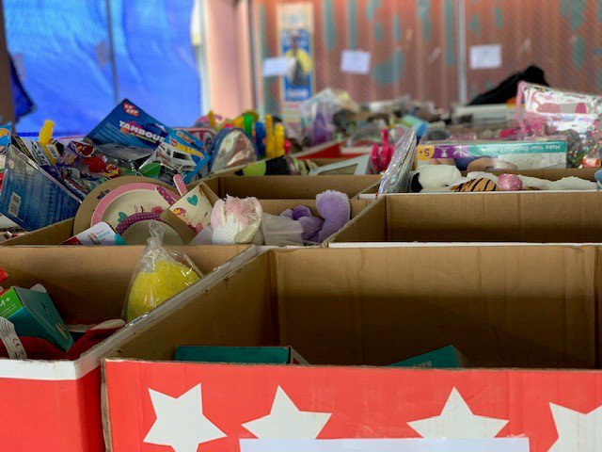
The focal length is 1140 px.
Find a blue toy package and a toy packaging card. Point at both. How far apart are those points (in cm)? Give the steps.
Blue toy package: pixel (145, 133), depth ≈ 229.3 cm
Toy packaging card: pixel (495, 153), depth ≈ 240.9 cm
Difference across the image ≈ 72.7 cm
Depth difference = 240.9 - 229.3 = 11.6 cm
Distance = sqrt(difference across the image^2 + depth difference^2) = sqrt(72.7^2 + 11.6^2) = 73.6 cm
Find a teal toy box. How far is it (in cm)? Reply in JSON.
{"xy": [240, 355], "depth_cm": 135.6}
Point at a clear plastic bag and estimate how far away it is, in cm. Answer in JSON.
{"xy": [158, 276], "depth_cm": 154.6}
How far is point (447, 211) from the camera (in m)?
1.944
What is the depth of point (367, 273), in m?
1.575
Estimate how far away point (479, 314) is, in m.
1.571
